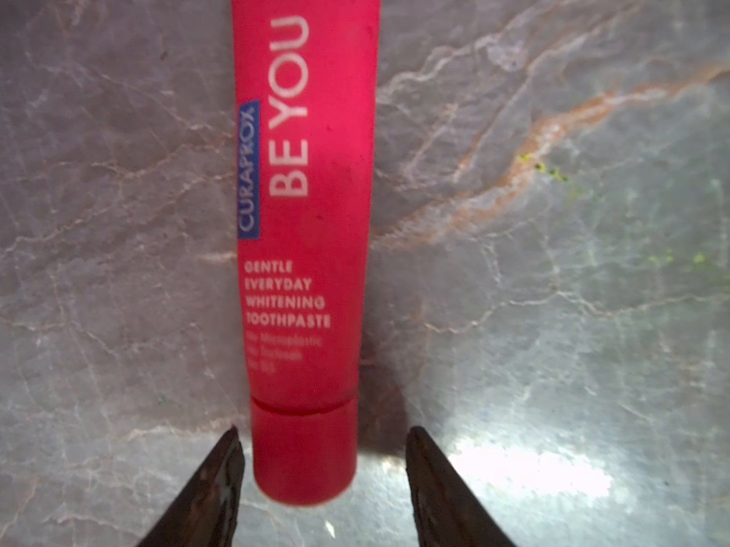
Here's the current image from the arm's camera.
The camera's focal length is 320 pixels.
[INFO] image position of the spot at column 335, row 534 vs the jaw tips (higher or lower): lower
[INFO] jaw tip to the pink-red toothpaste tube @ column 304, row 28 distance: 105mm
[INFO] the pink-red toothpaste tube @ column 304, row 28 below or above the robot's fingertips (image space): above
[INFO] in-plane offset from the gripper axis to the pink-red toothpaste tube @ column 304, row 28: left 5mm / up 101mm
